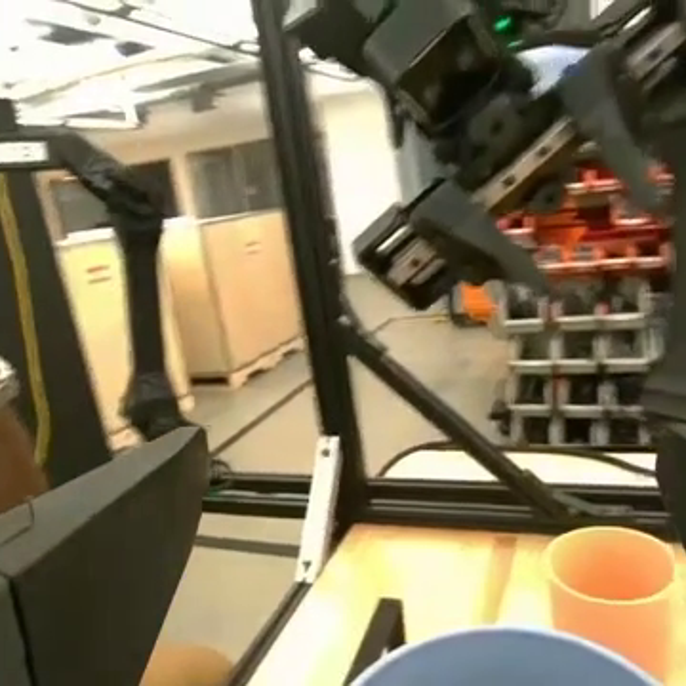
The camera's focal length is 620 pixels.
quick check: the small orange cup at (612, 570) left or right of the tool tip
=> Right!
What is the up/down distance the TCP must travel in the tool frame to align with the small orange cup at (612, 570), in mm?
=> I'd say 216 millimetres down.
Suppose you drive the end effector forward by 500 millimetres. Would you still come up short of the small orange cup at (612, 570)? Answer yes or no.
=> No
